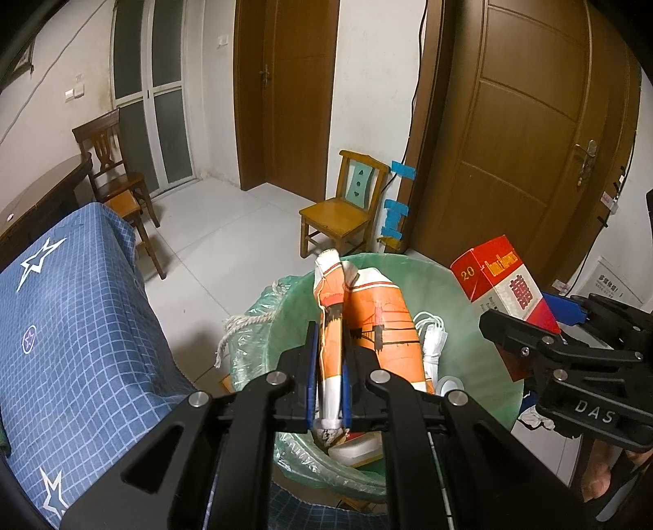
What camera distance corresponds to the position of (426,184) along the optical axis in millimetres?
1249

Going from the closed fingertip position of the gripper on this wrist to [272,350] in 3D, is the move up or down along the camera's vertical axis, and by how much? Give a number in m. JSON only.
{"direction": "down", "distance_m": 0.030}

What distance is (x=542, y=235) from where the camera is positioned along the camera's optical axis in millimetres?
913

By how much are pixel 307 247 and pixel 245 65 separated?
143.5 cm

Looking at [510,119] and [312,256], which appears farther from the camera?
[312,256]

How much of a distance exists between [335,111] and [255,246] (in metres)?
0.89

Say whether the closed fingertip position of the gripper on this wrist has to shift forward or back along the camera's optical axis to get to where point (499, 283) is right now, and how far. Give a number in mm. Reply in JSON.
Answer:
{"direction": "forward", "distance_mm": 25}

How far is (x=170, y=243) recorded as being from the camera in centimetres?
141.8

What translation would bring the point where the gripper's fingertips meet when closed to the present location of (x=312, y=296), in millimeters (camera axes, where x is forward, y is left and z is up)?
(131, 17, 8)

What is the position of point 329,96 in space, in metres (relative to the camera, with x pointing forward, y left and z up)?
(1.064, -0.003, 0.899)

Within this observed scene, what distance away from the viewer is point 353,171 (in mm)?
1190

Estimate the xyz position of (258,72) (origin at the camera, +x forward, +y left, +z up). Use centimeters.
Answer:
(138.3, 52.1, 148.1)

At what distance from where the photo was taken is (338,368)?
0.09m

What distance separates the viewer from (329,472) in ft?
0.44

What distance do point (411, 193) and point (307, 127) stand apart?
34.79 inches

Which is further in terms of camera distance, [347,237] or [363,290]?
[347,237]

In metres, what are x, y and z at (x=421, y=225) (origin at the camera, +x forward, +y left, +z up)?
(1.400, -0.548, 0.271)

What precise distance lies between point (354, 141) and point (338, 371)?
1261mm

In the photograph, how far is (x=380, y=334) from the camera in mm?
114

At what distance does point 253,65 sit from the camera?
51.94 inches

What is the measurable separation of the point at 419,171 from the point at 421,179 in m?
0.08

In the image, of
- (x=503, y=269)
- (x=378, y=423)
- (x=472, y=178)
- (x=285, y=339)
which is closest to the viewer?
(x=378, y=423)

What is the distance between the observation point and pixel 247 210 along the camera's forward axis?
68.75 inches

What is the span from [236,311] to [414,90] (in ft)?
4.17

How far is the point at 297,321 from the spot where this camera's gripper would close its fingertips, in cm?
12.0

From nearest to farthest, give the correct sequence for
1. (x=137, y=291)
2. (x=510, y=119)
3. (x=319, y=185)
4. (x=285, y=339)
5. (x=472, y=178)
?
(x=285, y=339) < (x=137, y=291) < (x=510, y=119) < (x=472, y=178) < (x=319, y=185)

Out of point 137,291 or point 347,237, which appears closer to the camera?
point 137,291
